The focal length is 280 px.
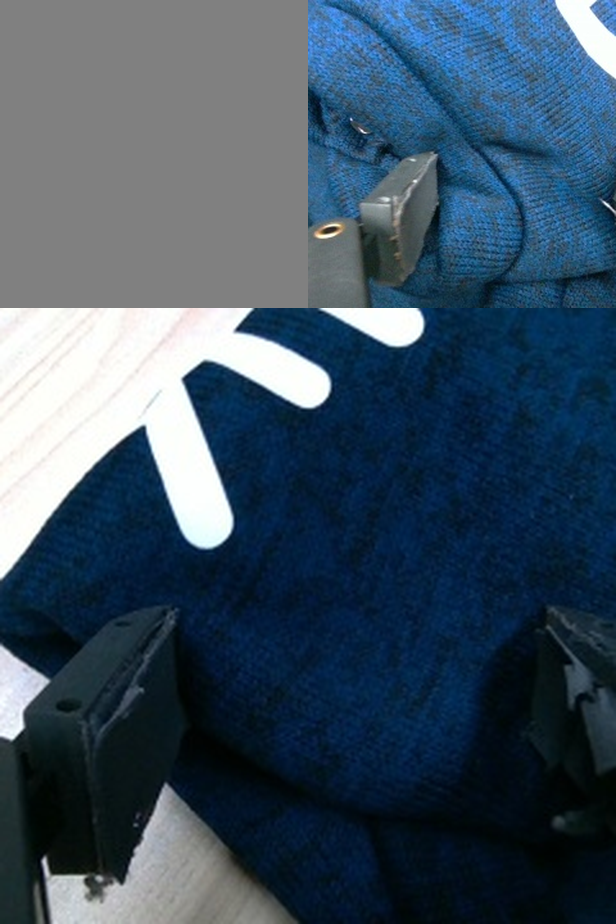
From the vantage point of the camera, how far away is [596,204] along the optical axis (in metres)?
0.088

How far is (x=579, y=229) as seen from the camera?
0.278 ft

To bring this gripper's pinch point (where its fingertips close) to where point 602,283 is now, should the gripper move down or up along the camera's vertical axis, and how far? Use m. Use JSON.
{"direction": "down", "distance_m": 0.038}

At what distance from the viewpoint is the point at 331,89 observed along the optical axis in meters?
0.097

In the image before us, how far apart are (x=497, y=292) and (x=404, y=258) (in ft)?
0.133

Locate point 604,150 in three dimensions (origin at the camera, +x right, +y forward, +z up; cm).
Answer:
(4.8, 8.7, 0.1)

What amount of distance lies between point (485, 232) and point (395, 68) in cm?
6.7

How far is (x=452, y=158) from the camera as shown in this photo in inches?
3.68

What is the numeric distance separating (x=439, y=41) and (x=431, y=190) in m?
0.054

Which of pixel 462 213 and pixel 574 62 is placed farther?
pixel 574 62

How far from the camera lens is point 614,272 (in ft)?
0.294

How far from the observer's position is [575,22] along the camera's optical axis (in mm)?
118

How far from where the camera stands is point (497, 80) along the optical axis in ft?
0.334

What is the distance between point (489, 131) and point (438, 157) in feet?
0.072

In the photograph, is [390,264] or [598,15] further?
[598,15]

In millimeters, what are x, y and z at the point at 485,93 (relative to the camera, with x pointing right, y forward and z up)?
(9, 101, 22)

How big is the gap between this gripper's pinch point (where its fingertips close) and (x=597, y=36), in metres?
0.069

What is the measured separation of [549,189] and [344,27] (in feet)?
0.307

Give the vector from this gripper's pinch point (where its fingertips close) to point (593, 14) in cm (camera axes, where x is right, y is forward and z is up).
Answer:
(3.2, 0.4, 6.7)

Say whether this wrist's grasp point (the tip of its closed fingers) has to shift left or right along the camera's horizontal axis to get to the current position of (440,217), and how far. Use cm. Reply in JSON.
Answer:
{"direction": "left", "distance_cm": 3.1}

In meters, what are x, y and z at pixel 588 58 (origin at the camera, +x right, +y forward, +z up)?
(0.052, 0.109, 0.040)

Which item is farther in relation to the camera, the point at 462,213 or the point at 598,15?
the point at 598,15

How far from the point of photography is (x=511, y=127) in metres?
0.102

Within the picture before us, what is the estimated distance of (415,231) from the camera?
0.077 metres
